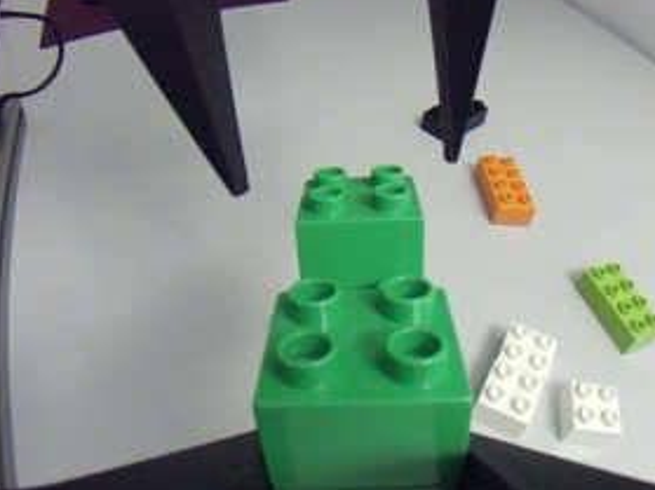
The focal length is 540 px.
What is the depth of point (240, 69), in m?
0.516
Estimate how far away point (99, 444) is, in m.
0.252
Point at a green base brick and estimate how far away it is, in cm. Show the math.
Pixel: (360, 397)
Endpoints: (259, 382), (466, 382)
Size in the image = 466 − 259 = 207 px
Actual size ≈ 3.0 cm
Distance from the camera = focal length × actual size / size in the image = 540 × 3.0 / 207 = 7.8 cm
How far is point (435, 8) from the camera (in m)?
0.121
